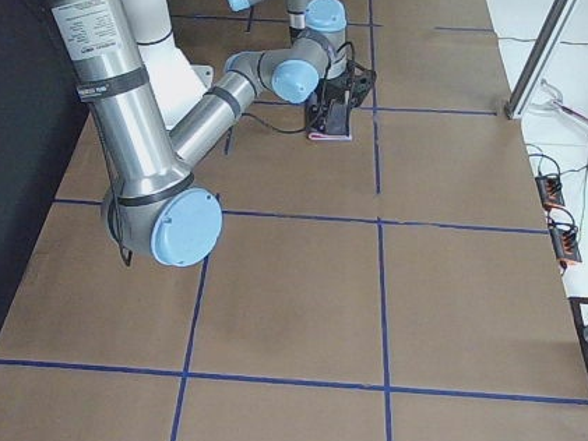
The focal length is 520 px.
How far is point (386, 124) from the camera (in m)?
1.43
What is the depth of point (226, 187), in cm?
129.8
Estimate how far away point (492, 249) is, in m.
1.19
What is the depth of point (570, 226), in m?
1.29
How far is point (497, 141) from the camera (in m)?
1.39
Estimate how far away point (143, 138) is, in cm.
68.8
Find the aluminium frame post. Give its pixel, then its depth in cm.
(560, 21), 118.6 cm
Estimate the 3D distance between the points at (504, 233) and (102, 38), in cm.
97.9
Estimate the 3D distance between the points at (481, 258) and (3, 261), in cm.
113.1
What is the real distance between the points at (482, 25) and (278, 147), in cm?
86.4
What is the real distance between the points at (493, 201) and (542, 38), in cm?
40.7
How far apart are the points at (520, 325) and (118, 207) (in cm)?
83.9
